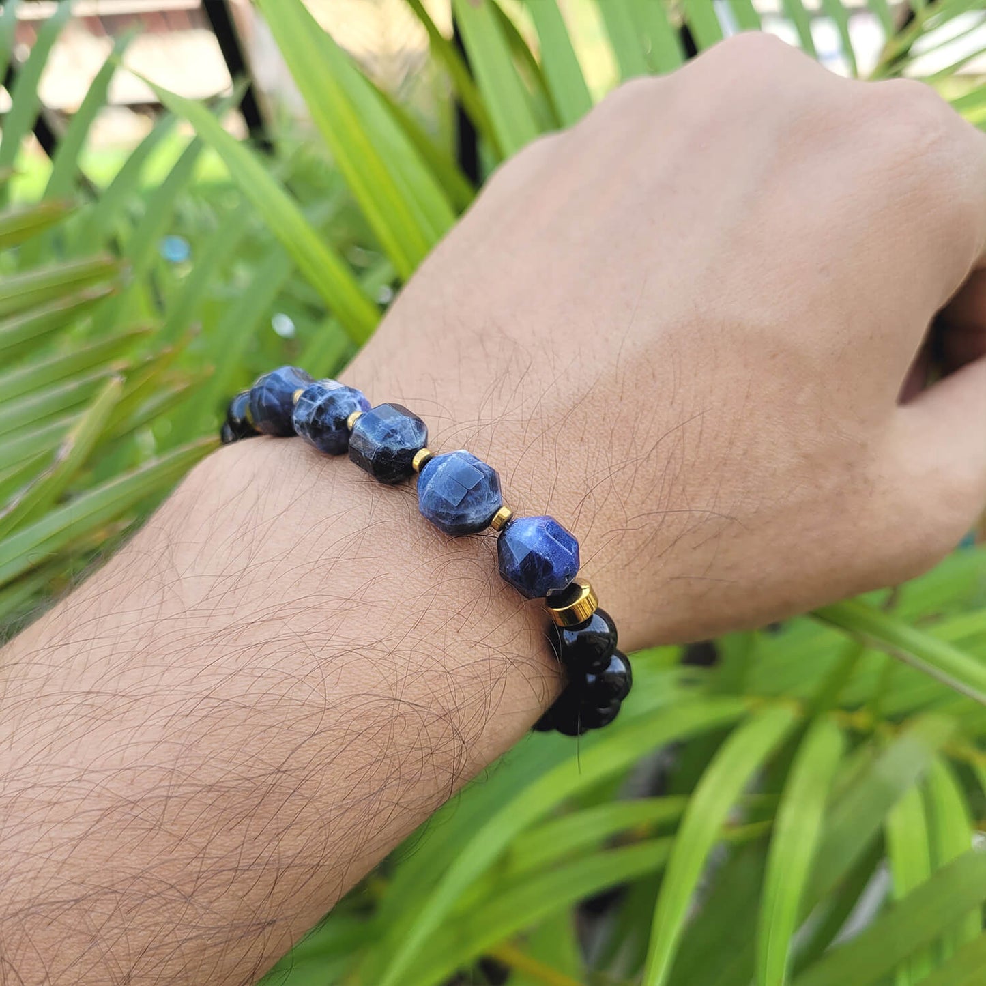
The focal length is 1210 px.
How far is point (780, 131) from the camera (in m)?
0.17
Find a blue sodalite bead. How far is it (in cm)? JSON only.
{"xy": [458, 492], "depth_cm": 14.7}
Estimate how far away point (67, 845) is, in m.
0.13
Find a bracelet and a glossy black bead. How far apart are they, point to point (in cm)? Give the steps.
Bracelet: at (456, 512), depth ≈ 14.7 cm
Glossy black bead: at (586, 643), depth ≈ 14.9 cm
Difference across the image ≈ 2.3 cm
Depth difference = 14.9 - 14.7 = 0.2 cm
Distance = √(difference across the image² + depth difference²) = √(2.3² + 0.2²) = 2.3 cm
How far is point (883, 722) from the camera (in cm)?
20.5
